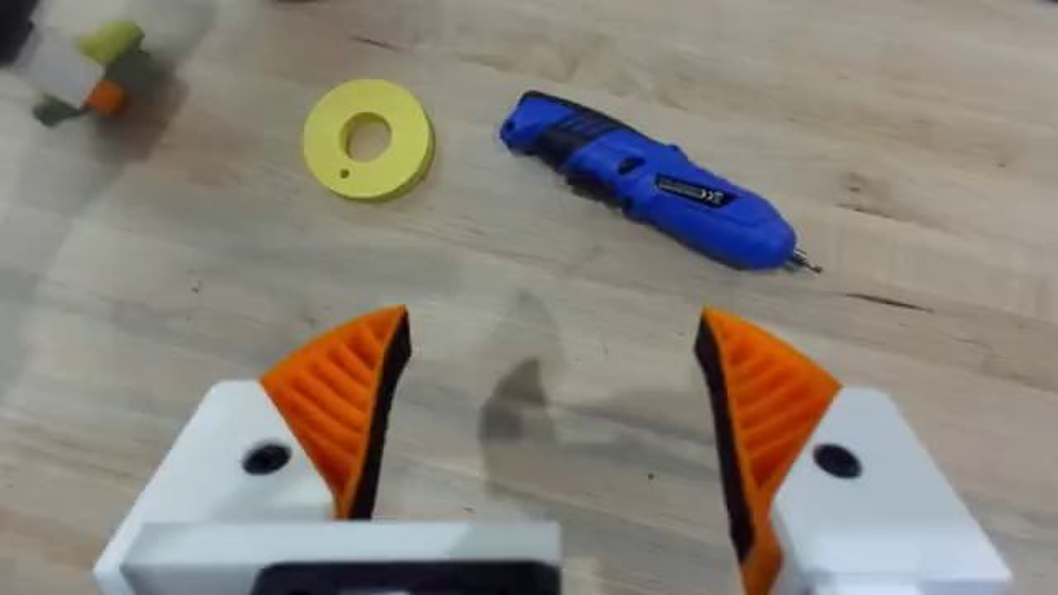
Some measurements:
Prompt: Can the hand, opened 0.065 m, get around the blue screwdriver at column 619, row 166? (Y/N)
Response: Y

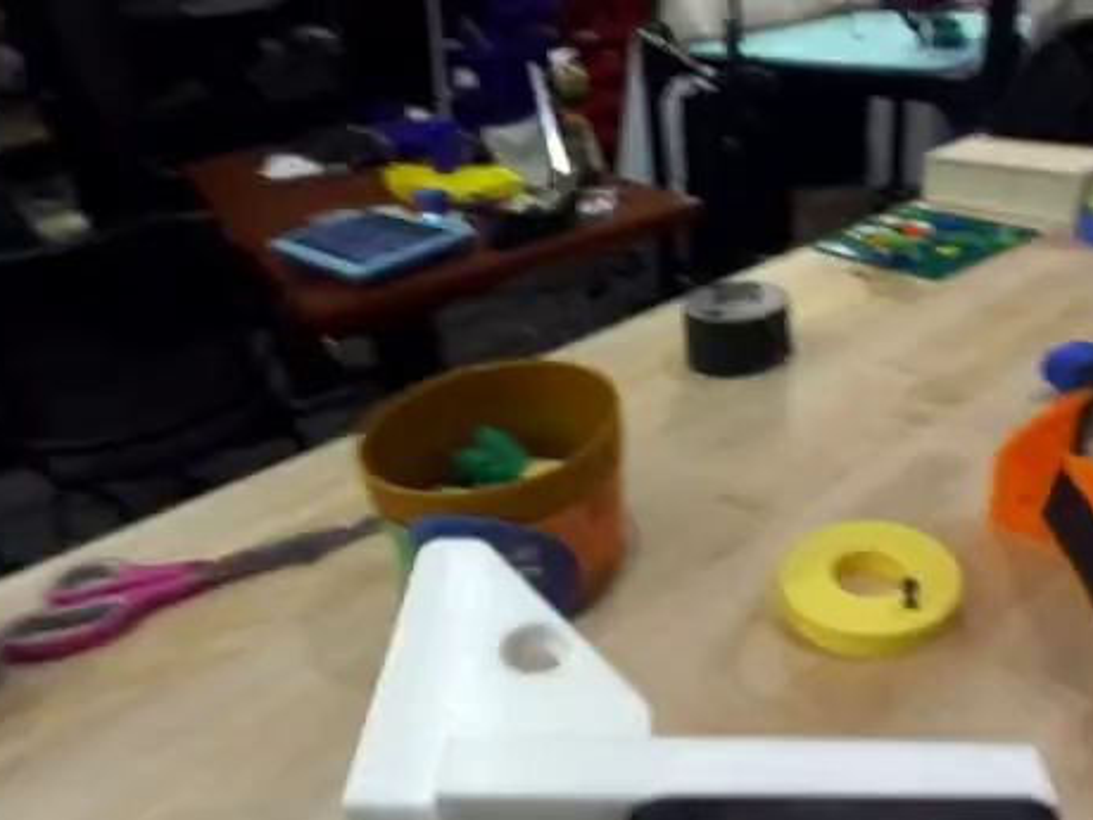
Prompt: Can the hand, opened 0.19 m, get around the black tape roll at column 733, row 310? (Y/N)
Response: Y

